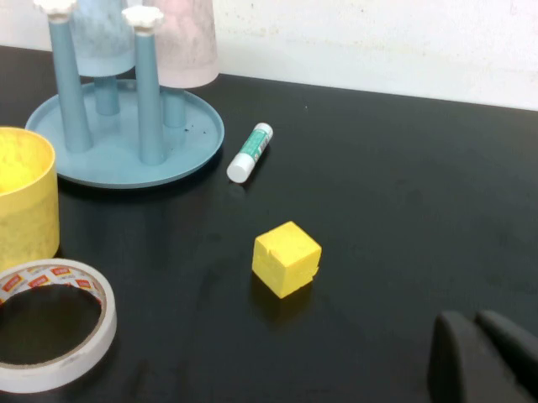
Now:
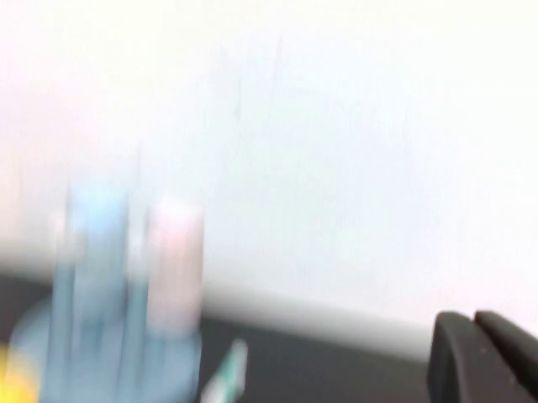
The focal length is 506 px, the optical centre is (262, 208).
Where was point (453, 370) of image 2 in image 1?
on the gripper
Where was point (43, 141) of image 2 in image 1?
out of view
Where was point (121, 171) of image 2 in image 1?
out of view
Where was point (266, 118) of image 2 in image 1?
out of view
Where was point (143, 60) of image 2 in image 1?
out of view
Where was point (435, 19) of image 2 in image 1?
out of view
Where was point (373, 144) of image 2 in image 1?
out of view
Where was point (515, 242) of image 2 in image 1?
out of view
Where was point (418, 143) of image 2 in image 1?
out of view
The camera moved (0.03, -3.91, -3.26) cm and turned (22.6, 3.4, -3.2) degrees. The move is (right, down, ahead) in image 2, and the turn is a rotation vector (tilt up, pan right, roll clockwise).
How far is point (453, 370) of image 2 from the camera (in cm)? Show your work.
In image 1: it moves with the camera, so can't triangulate
Estimated depth ~ 9.4 cm
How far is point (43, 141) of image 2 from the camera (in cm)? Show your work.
In image 1: out of view, so can't triangulate
Estimated depth ~ 68.5 cm
